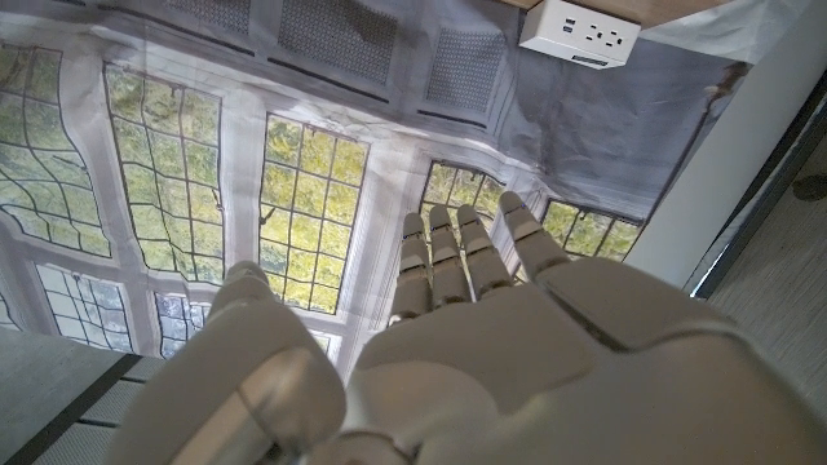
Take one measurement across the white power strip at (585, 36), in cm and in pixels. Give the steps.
True span ≈ 15.2 cm
Opposite edges: (526, 18), (631, 51)
Span in the image = √((631 − 526)² + (51 − 18)²) = 110 px
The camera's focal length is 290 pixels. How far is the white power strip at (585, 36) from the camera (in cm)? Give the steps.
Distance = focal length × true span / span in the image = 290 × 15.2 / 110 = 40.1 cm
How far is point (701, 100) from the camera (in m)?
0.44
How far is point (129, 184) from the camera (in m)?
0.49
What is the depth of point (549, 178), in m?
0.52
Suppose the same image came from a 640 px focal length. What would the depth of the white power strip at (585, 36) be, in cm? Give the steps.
Distance = focal length × true span / span in the image = 640 × 15.2 / 110 = 88.4 cm
